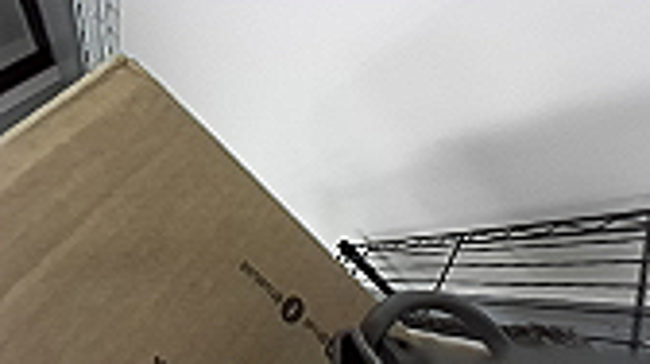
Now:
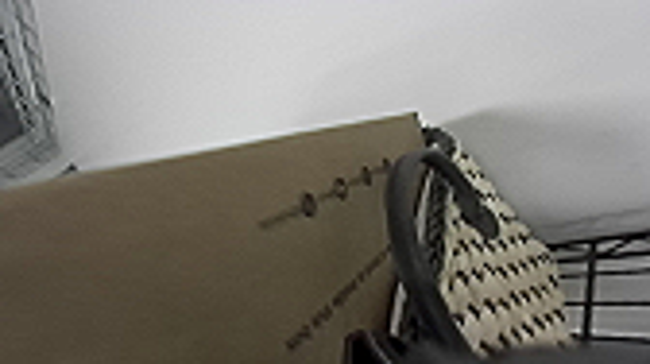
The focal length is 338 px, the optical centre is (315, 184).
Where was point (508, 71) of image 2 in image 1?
[598, 69]
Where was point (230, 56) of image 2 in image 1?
[323, 43]
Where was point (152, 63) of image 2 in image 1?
[240, 47]
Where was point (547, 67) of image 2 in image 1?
[635, 67]
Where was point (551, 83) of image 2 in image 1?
[636, 80]
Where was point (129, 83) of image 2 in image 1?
[210, 63]
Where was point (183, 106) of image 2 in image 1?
[263, 86]
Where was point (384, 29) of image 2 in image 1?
[486, 28]
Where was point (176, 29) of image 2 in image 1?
[273, 17]
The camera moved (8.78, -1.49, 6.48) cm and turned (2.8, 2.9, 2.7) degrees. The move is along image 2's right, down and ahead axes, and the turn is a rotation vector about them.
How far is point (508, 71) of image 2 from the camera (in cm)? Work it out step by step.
Same point in image 1: (598, 69)
Lens distortion: small
Corrected for the turn = (598, 69) rotated by (-2.8, -2.9, -2.7) degrees = (561, 79)
Parallax in x = 561 - 508 = 53 px
Pixels from centre = 561 - 315 = 246 px
Depth = (focal length × move right - pixels from centre × move ahead) / parallax = (338 × 8.78 - 246 × 6.48) / 53 = (2967.64 - 1594.08) / 53 = 1373.56 / 53 = 25.9 cm
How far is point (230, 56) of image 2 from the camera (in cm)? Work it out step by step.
Same point in image 1: (323, 43)
Lens distortion: small
Corrected for the turn = (323, 43) rotated by (-2.8, -2.9, -2.7) degrees = (300, 62)
Parallax in x = 300 - 230 = 70 px
Pixels from centre = 300 - 315 = -15 px
Depth = (focal length × move right - pixels from centre × move ahead) / parallax = (338 × 8.78 - (-15) × 6.48) / 70 = (2967.64 - (-97.2)) / 70 = 3064.84 / 70 = 43.8 cm
